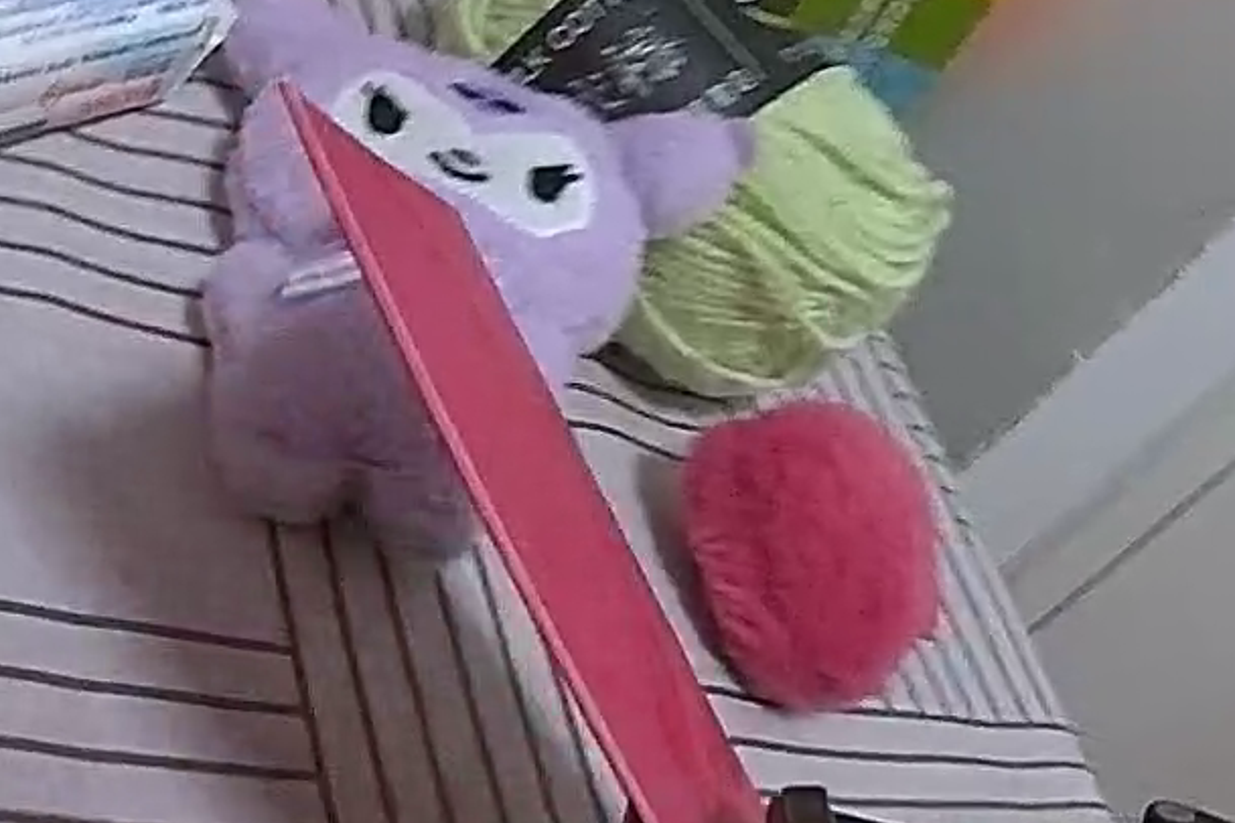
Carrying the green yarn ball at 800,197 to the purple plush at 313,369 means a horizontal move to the left in the frame.
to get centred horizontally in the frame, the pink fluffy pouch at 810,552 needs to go left.
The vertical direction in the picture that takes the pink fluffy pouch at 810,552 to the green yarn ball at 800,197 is up.
